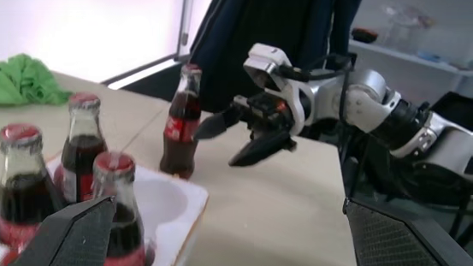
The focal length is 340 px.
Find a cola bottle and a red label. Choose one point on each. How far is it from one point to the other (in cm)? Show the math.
Cola bottle: pixel (115, 168), depth ≈ 23.1 cm
Red label: pixel (179, 130), depth ≈ 49.6 cm
Gap across the image ≈ 7.2 cm
Depth gap = 49.6 - 23.1 = 26.5 cm
Total distance = sqrt(gap across the image^2 + depth gap^2) = sqrt(7.2^2 + 26.5^2) = 27.5 cm
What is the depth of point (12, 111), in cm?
66.1
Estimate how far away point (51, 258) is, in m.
0.064
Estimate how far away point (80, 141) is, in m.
0.321
